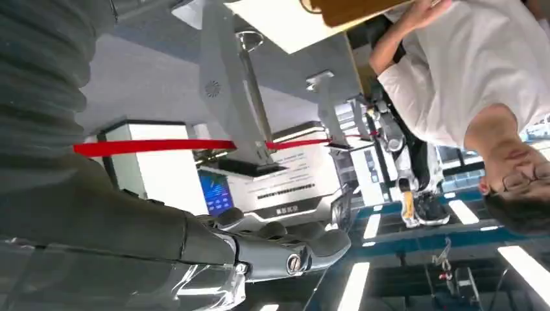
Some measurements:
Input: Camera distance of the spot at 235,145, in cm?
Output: 147 centimeters
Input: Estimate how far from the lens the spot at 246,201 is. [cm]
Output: 706 centimeters
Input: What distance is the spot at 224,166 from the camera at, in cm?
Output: 144 centimeters
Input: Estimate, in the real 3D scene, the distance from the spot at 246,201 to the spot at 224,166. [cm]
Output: 573 centimeters
